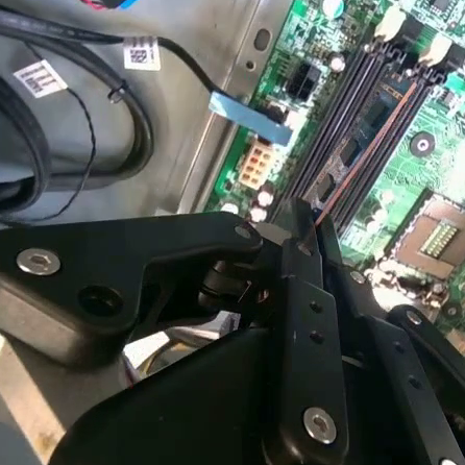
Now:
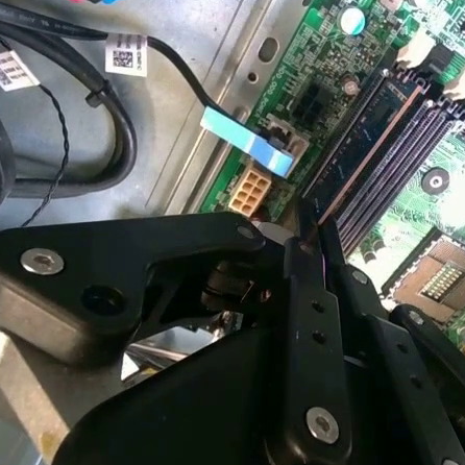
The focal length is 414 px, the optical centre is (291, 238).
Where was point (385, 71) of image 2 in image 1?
[366, 47]
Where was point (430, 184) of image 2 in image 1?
[417, 147]
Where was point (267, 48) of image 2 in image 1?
[261, 38]
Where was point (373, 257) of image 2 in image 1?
[373, 219]
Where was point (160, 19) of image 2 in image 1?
[167, 21]
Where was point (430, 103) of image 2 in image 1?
[408, 72]
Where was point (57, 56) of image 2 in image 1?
[83, 60]
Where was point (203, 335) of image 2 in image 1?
hidden
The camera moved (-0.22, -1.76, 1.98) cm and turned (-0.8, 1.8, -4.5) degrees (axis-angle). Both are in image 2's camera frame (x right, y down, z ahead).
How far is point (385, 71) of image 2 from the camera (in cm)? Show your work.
Same point in image 1: (366, 47)
Lens distortion: small
With the camera's turn undone = (366, 47) rotated by (0.8, -1.8, 4.5) degrees = (368, 47)
Shift in y = 47 - 71 = -24 px
Pixels from centre = 47 - 238 = -191 px
Depth = (focal length × move down - pixels from centre × move ahead) / shift = (414 × (-1.76) - (-191) × 1.98) / (-24) = (-728.64 - (-378.18)) / (-24) = -350.46 / (-24) = 14.6 cm
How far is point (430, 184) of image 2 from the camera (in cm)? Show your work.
Same point in image 1: (417, 147)
Lens distortion: small
With the camera's turn undone = (417, 147) rotated by (0.8, -1.8, 4.5) degrees = (410, 151)
Shift in y = 151 - 184 = -33 px
Pixels from centre = 151 - 238 = -87 px
Depth = (focal length × move down - pixels from centre × move ahead) / shift = (414 × (-1.76) - (-87) × 1.98) / (-33) = (-728.64 - (-172.26)) / (-33) = -556.38 / (-33) = 16.9 cm
